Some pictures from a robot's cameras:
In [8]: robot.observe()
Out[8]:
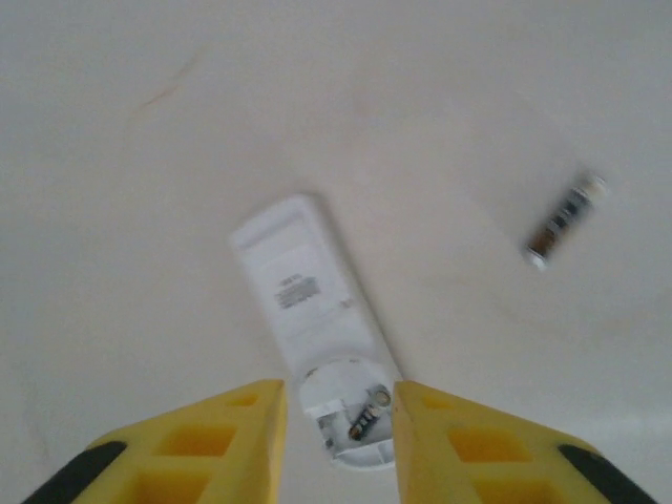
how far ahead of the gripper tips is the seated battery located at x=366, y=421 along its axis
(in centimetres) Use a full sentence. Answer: Looking down the gripper's axis, the fingertips are behind the seated battery located at x=366, y=421 by 7.8 cm.
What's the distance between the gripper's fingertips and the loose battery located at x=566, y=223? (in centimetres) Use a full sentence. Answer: From the fingertips, the distance to the loose battery located at x=566, y=223 comes to 13.7 cm.
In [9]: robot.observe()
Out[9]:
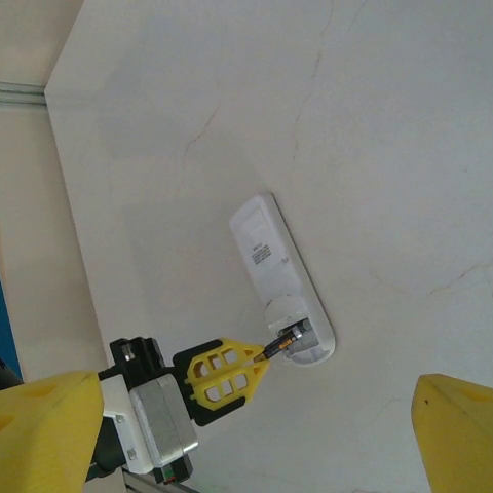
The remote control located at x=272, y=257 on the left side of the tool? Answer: no
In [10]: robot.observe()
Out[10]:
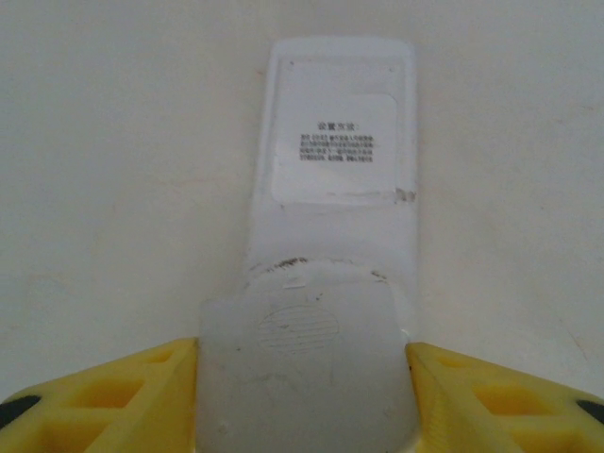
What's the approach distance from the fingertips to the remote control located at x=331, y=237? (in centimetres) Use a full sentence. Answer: The axial distance from the jaws to the remote control located at x=331, y=237 is 3.2 cm.
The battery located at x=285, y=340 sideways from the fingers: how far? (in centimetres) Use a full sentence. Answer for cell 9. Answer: To be in line with the battery located at x=285, y=340, the fingertips should slide 2.3 cm to the right.
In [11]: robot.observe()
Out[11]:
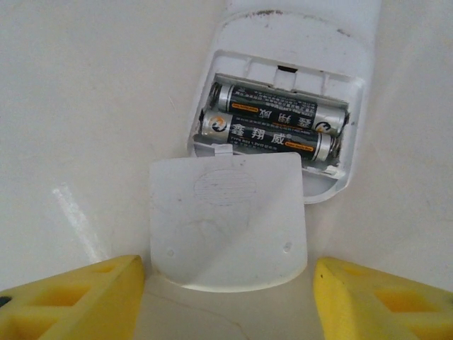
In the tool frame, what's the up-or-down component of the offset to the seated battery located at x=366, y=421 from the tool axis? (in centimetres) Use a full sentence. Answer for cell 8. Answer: In the eye-in-hand camera, the up/down gap between the gripper's aim and the seated battery located at x=366, y=421 is 9.7 cm down.
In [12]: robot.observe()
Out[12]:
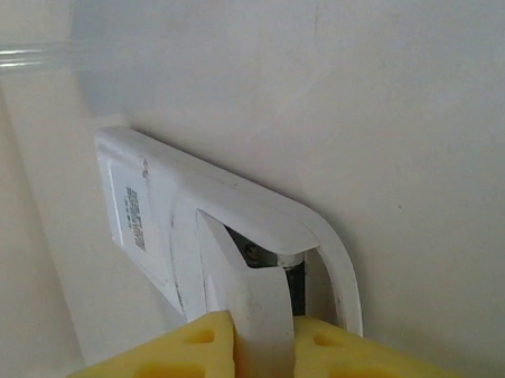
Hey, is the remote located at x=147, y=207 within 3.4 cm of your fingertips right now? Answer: no
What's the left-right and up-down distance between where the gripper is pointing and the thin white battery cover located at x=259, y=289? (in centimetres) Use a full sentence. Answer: Depth aside, aligning with the thin white battery cover located at x=259, y=289 needs a move of 0.2 cm to the left and 1.9 cm up.
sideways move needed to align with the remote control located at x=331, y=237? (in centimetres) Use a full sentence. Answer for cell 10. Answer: Lining my fingers up with the remote control located at x=331, y=237 takes a sideways move of 0.8 cm to the right.
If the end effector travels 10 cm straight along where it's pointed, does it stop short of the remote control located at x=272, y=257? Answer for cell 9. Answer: yes
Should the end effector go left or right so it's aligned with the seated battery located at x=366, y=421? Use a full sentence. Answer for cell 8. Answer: Relative to the gripper, the seated battery located at x=366, y=421 is on the right.
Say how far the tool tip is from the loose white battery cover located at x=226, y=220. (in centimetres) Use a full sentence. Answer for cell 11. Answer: Measured at the fingertips, my distance to the loose white battery cover located at x=226, y=220 is 2.3 cm.
